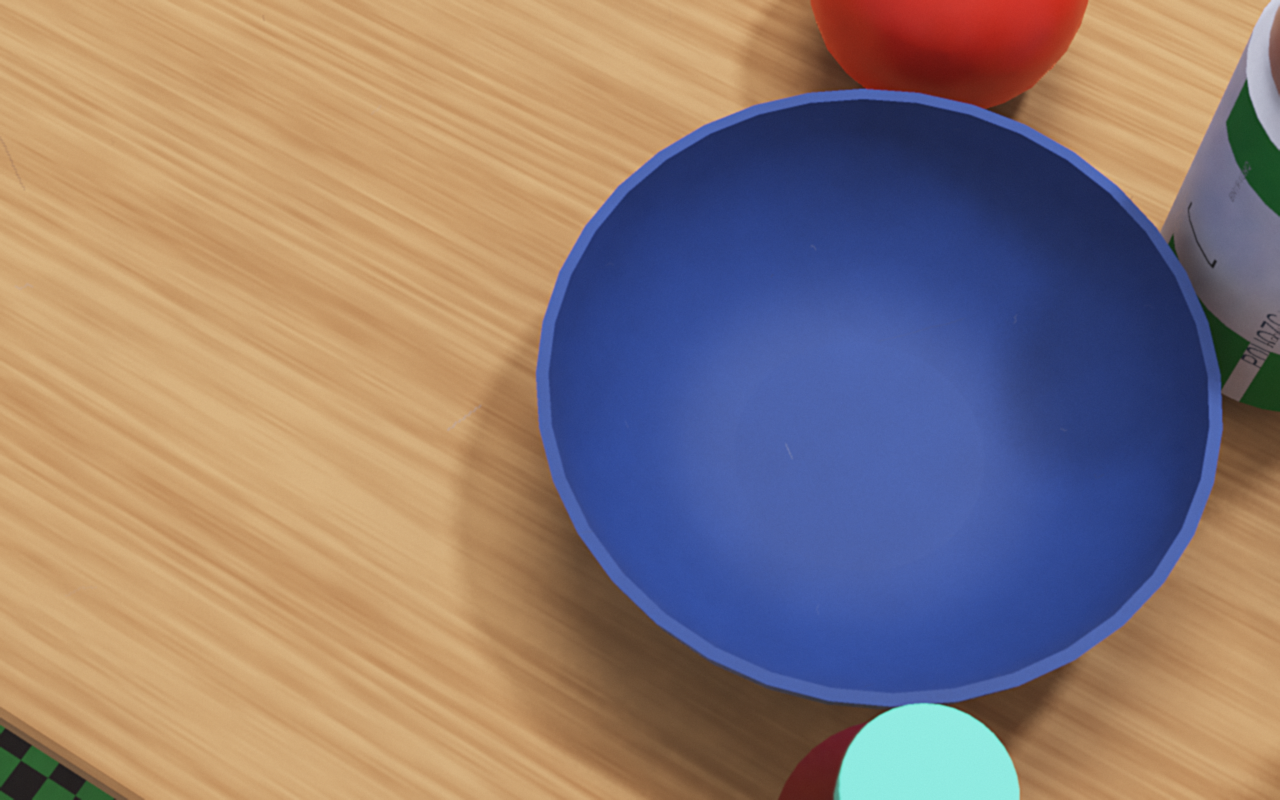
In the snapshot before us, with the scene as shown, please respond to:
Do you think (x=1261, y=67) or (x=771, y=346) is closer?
(x=1261, y=67)

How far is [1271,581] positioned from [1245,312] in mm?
70

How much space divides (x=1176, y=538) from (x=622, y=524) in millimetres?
130

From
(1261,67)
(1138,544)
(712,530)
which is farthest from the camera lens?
(712,530)

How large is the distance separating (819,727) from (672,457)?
0.255ft

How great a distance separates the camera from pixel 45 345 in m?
0.517

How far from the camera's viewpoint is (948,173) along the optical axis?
1.639 ft

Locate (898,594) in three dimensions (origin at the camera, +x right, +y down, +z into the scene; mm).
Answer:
(64, 49, 478)

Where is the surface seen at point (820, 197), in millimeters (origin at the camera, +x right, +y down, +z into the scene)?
(48, -53, 506)

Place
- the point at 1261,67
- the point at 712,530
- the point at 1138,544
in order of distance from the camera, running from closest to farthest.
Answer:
the point at 1261,67, the point at 1138,544, the point at 712,530

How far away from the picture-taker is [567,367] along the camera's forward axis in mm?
469

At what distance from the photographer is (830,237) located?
0.510 meters

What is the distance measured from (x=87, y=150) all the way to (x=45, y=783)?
0.933 meters

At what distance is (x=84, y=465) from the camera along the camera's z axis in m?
0.501

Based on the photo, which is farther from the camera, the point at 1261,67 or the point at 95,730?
the point at 95,730

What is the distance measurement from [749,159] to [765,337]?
1.88 inches

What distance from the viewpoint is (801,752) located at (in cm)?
46.7

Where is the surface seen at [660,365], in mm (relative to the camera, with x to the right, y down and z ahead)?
(5, -9, 497)

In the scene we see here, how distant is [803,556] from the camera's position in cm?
48.4

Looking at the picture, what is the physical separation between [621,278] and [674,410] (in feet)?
0.123

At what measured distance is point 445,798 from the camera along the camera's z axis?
1.518 ft

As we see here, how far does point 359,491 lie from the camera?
49.7 centimetres
